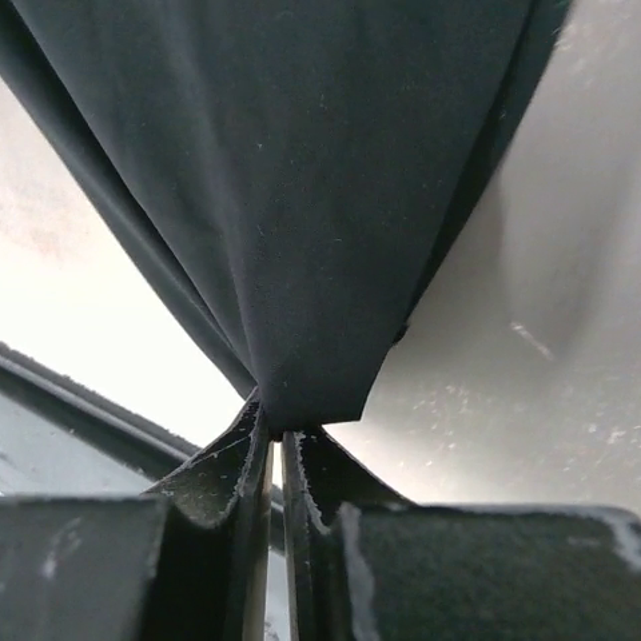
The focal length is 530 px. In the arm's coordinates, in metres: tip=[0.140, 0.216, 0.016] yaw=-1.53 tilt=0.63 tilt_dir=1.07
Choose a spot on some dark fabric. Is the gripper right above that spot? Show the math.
Dark fabric: at (278, 154)
Where the gripper would land: (294, 379)
Error right in the picture ≈ 0.001 m
Error up in the picture ≈ 0.068 m
Picture right, in the arm's axes = (cos(yaw), sin(yaw)) = (cos(-1.53), sin(-1.53)) = (0.041, -0.999)
Picture up, in the arm's axes = (-sin(yaw), cos(yaw)) = (0.999, 0.041)
Move = error right · picture right + error up · picture up = 0.001 · (0.041, -0.999) + 0.068 · (0.999, 0.041) = (0.068, 0.002) m
Goal = tip + move = (0.140, 0.216) + (0.068, 0.002) = (0.208, 0.218) m
Distance to move = √(0.068² + 0.002²) = 0.068 m
Lined up (within 0.02 m)? 0.068 ≥ 0.02, so no
